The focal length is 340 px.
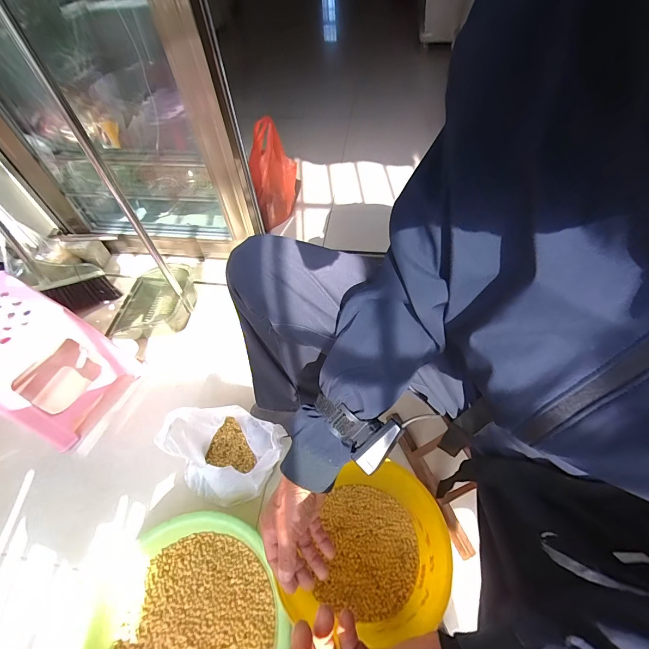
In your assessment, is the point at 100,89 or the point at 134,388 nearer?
the point at 134,388

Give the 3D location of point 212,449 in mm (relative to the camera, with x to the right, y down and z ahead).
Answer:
(-261, 292, 783)

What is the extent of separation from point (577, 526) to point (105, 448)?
0.920 metres

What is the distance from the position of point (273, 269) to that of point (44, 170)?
3.458 feet

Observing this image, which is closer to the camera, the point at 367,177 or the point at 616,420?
the point at 616,420

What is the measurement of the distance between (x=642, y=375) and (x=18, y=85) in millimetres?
1536

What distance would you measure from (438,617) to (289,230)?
1.172m

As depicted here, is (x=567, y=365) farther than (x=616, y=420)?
Yes

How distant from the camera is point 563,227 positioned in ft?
0.674

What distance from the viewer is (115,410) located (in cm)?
86.0

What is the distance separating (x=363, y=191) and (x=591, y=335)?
4.428 ft

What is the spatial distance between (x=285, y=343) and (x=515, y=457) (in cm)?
35.0

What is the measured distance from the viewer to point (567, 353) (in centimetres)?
24.3

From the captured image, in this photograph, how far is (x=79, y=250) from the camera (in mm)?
1100

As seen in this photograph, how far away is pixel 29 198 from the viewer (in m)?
1.042

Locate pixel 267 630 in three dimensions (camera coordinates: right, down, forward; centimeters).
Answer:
(-9.9, 52.6, 57.9)

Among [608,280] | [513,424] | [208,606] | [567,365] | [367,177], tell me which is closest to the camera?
[608,280]

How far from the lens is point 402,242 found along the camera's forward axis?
1.057 feet

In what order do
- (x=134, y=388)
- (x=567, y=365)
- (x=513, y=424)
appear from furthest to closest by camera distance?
(x=134, y=388)
(x=513, y=424)
(x=567, y=365)

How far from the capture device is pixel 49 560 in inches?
27.08

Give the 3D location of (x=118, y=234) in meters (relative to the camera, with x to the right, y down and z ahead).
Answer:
(-0.688, -0.301, 1.123)

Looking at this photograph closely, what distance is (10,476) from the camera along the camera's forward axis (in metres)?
0.784

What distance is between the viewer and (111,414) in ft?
2.813
